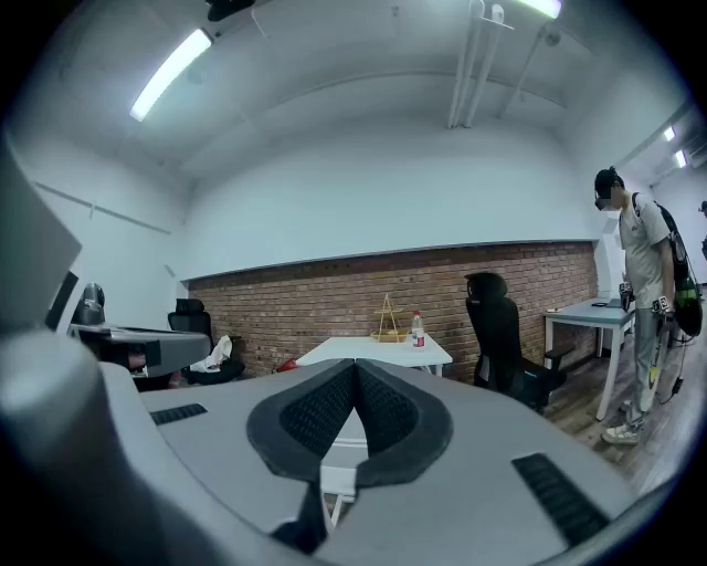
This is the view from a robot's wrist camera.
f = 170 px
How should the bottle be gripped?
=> Gently around its middle, keeping it upright
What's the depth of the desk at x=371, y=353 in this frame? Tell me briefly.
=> The desk at x=371, y=353 lies at roughly 0.91 m from the camera.
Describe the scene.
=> A wide fisheye view shows a room with white upper walls, a brick lower wall and bright ceiling lights. A white table holds a bottle and a yellow stand, with black office chairs nearby. On the right, someone wearing a headset and a backpack stands by another table, and dark gripper jaws fill the foreground.
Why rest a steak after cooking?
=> So it keeps its juices when cut
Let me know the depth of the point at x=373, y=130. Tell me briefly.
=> From where the picture was taken, the point at x=373, y=130 is about 1.39 m away.
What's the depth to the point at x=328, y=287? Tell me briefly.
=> The point at x=328, y=287 is at a depth of 1.46 m.
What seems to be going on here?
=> Setting up or testing robot equipment
